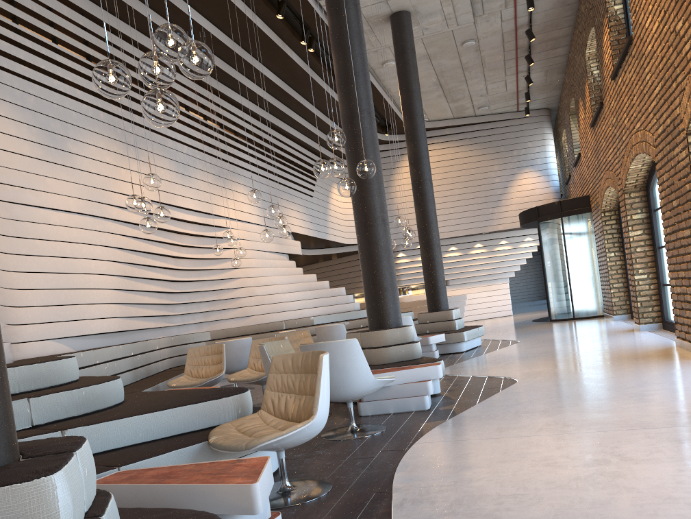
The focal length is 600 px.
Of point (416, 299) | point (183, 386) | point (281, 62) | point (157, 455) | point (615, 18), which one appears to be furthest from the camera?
point (416, 299)

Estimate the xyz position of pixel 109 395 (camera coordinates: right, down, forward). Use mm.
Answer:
(-1502, 861, 3766)

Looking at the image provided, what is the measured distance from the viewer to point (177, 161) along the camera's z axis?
9634 mm

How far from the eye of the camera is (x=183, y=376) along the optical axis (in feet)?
23.9

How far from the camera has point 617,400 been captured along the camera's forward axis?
4577mm

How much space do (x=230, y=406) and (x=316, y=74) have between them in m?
10.7

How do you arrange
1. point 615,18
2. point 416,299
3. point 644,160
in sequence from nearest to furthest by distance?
point 644,160 < point 615,18 < point 416,299

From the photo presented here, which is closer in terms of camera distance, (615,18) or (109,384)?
(109,384)

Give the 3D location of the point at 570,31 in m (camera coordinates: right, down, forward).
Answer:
(4.77, -4.78, 13.45)

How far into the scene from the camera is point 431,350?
9.48 metres

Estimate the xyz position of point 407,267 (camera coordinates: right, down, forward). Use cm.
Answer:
(196, 25, 1927)

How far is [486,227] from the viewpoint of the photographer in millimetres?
18660

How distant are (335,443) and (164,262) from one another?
5.80 meters

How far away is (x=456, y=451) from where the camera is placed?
3.69 m

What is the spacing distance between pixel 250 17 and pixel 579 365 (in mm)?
7348

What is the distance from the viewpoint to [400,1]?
424 inches

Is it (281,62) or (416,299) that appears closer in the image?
(281,62)

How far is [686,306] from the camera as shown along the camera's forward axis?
21.7 ft

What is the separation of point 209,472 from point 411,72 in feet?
31.6

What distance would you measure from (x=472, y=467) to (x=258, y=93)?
10.4 metres

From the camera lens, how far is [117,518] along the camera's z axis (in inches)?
66.3

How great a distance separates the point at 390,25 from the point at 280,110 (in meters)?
3.10

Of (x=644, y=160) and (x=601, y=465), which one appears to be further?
(x=644, y=160)
